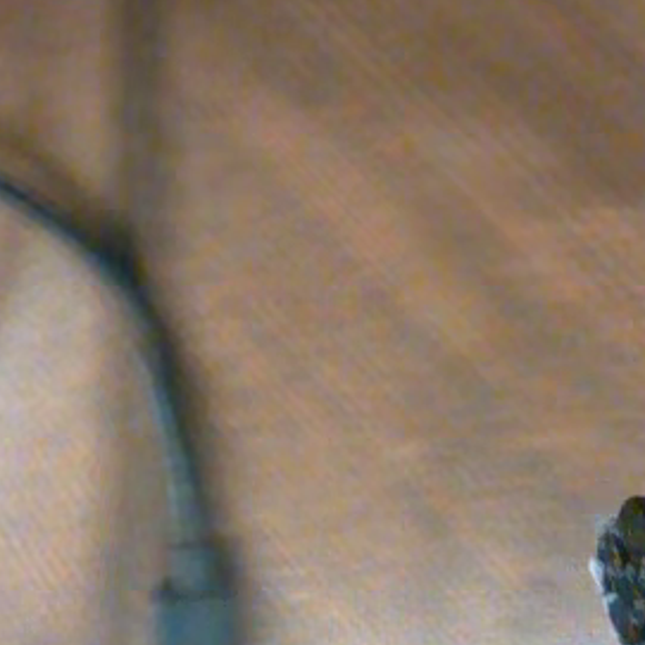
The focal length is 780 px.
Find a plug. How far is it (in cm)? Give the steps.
Location: (196, 600)
Endpoints: (155, 614), (234, 614)
Size in the image = 234 − 155 = 79 px
Physical size ≈ 1.6 cm
Depth = focal length × physical size / size in the image = 780 × 1.6 / 79 = 15.8 cm
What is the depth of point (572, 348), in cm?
14.7
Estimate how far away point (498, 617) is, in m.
0.149
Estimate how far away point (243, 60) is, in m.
0.162
